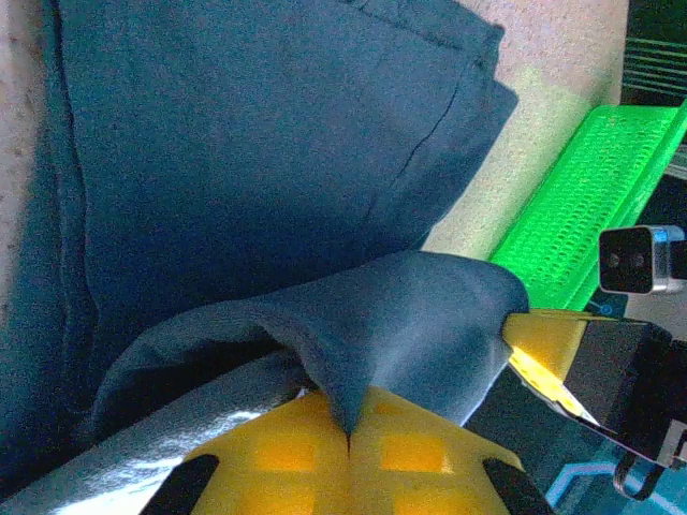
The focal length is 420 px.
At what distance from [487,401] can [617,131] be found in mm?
527

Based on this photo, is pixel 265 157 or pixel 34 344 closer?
pixel 34 344

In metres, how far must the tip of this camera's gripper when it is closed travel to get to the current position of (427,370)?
0.086

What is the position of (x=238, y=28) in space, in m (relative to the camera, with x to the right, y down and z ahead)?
(-0.035, -0.077, 0.139)

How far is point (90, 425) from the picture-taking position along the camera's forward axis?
0.157 metres

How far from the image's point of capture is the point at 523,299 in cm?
24.6

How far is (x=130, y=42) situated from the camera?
118 millimetres

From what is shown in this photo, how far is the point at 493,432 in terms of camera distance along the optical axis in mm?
781

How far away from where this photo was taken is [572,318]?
0.225 metres

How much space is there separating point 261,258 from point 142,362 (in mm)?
75

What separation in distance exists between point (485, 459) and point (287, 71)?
5.89 inches

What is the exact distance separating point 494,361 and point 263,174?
0.148 metres

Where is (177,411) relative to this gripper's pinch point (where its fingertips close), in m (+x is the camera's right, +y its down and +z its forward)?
(-0.048, 0.009, 0.024)

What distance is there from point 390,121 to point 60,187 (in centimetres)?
15.8

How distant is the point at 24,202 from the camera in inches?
4.60

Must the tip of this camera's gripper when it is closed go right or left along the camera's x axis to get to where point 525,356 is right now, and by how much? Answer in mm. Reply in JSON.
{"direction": "right", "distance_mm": 98}

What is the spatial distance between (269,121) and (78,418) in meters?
0.139

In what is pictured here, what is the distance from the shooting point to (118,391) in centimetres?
13.9

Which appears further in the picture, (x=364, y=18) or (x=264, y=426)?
(x=364, y=18)

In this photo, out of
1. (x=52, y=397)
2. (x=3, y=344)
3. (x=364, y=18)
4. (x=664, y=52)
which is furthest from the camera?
(x=664, y=52)

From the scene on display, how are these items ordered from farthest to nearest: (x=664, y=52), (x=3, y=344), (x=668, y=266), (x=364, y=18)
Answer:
(x=664, y=52), (x=668, y=266), (x=364, y=18), (x=3, y=344)

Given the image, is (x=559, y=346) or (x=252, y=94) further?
(x=559, y=346)

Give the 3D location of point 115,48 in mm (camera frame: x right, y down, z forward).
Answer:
(-64, -58, 116)

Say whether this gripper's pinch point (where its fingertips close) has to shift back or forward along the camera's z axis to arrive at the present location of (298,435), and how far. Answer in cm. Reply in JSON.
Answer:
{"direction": "back", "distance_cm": 2.3}

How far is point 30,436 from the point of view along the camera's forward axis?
0.498 ft

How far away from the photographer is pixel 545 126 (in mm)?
423

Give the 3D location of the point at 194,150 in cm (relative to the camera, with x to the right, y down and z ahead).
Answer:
(-5.3, -3.8, 14.8)
